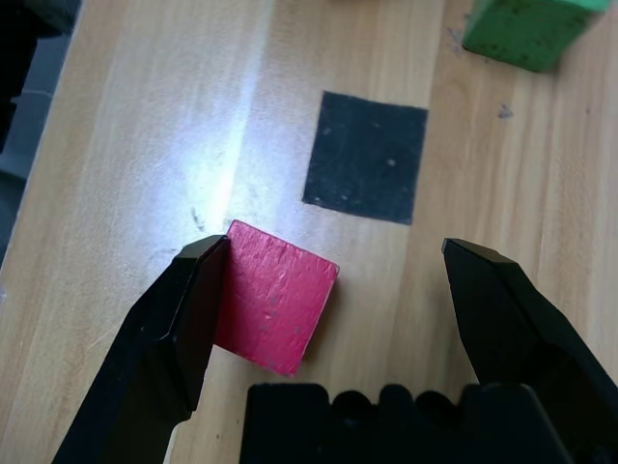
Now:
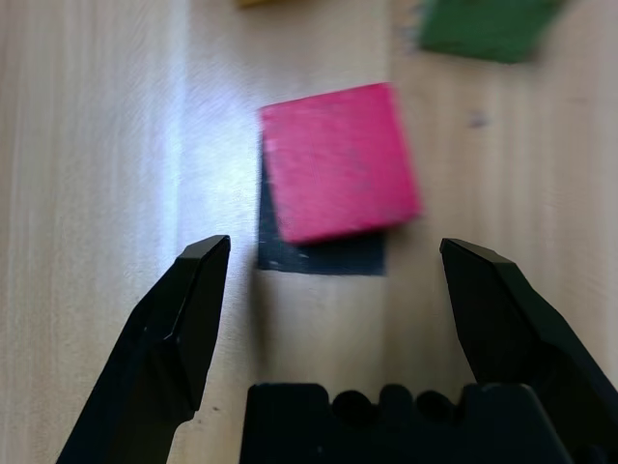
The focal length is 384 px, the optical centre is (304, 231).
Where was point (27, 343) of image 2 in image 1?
[95, 235]
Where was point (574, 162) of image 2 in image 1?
[579, 158]
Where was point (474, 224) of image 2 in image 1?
[490, 195]
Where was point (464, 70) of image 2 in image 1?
[498, 71]
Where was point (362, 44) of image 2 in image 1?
[416, 39]
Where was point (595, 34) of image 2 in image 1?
[608, 60]
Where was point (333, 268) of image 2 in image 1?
[367, 212]
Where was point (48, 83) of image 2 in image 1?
[150, 29]
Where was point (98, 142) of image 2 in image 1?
[184, 81]
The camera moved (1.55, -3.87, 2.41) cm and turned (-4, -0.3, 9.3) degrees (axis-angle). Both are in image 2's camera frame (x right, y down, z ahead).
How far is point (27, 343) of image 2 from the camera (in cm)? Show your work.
Match in image 1: (95, 235)
Lens distortion: small
With the camera's turn undone = (95, 235) rotated by (4, 0.3, -9.3) degrees = (99, 242)
Parallax in y = 242 − 343 = -101 px
Pixels from centre = 242 − 231 = 11 px
Depth = (focal length × move down − pixels from centre × move ahead) ÷ parallax = (384 × (-3.87) − 11 × 2.41) ÷ (-101) = (-1486.08 − 26.51) ÷ (-101) = -1512.59 ÷ (-101) = 15.0 cm
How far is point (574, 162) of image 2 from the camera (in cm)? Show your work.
Match in image 1: (579, 158)
Lens distortion: small
With the camera's turn undone = (579, 158) rotated by (4, 0.3, -9.3) degrees = (570, 85)
Parallax in y = 85 − 162 = -77 px
Pixels from centre = 85 − 231 = -146 px
Depth = (focal length × move down − pixels from centre × move ahead) ÷ parallax = (384 × (-3.87) − (-146) × 2.41) ÷ (-77) = (-1486.08 − (-351.86)) ÷ (-77) = -1134.22 ÷ (-77) = 14.7 cm
